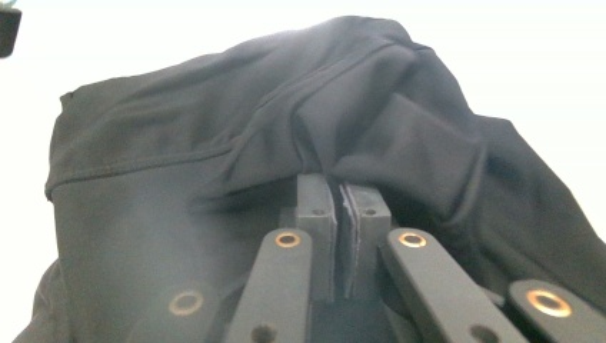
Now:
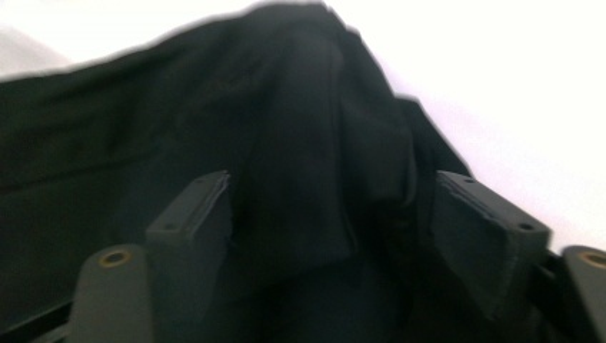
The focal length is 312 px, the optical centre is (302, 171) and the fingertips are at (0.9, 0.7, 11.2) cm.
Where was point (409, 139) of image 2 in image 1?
[482, 148]
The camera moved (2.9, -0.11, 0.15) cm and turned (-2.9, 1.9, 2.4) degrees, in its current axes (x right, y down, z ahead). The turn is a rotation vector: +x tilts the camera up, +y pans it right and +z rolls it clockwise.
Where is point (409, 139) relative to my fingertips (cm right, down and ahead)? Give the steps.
Same point in image 1: (482, 148)
Lens distortion: small
Corrected for the turn = (482, 148) rotated by (2.9, -1.9, -2.4) degrees = (468, 125)
Disparity in x = 468 − 409 = 59 px
Pixels from centre = 468 − 302 = 166 px
Depth = (focal length × move right − pixels from centre × move ahead) / disparity = (312 × 2.9 − 166 × 0.15) / 59 = (904.8 − 24.9) / 59 = 879.9 / 59 = 14.9 cm
Right of the camera = (x − centre x) × depth / focal length = (409 − 302) × 14.9 / 312 = 5.1 cm
Down from the camera = (y − centre y) × depth / focal length = (139 − 171) × 14.9 / 312 = -1.5 cm
Offset = (right, down, depth) − fingertips = (5.1, -1.5, 14.9) − (0.9, 0.7, 11.2) = (4.2, -2.2, 3.7) cm
Is that point where the fingertips would close? no
